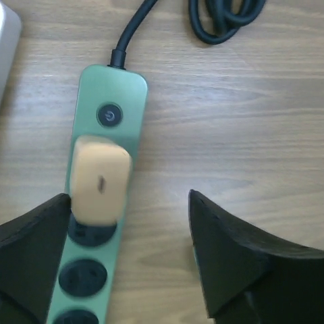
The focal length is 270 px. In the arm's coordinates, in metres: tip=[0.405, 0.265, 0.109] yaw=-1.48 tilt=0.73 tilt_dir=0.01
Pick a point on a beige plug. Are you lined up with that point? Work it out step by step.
Beige plug: at (97, 181)
Going straight down, the gripper lands at: (129, 198)
Gap right in the picture ≈ -0.016 m
Gap up in the picture ≈ 0.012 m
Picture right, in the arm's axes = (cos(yaw), sin(yaw)) = (cos(-1.48), sin(-1.48)) = (0.091, -0.996)
Picture up, in the arm's axes = (-sin(yaw), cos(yaw)) = (0.996, 0.091)
Move = gap right · picture right + gap up · picture up = -0.016 · (0.091, -0.996) + 0.012 · (0.996, 0.091) = (0.010, 0.017) m
Goal = tip + move = (0.405, 0.265) + (0.010, 0.017) = (0.415, 0.282) m
Length of the move = √(0.010² + 0.017²) = 0.01972 m
Lined up (within 0.02 m)? 0.01972 < 0.02, so yes
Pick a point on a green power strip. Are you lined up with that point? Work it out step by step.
Green power strip: at (111, 94)
Going straight down, the gripper lands at: (129, 198)
Gap right in the picture ≈ -0.010 m
Gap up in the picture ≈ 0.060 m
Picture right, in the arm's axes = (cos(yaw), sin(yaw)) = (cos(-1.48), sin(-1.48)) = (0.091, -0.996)
Picture up, in the arm's axes = (-sin(yaw), cos(yaw)) = (0.996, 0.091)
Move = gap right · picture right + gap up · picture up = -0.010 · (0.091, -0.996) + 0.060 · (0.996, 0.091) = (0.059, 0.015) m
Goal = tip + move = (0.405, 0.265) + (0.059, 0.015) = (0.464, 0.280) m
Length of the move = √(0.059² + 0.015²) = 0.061 m
Lined up (within 0.02 m)? 0.061 ≥ 0.02, so no
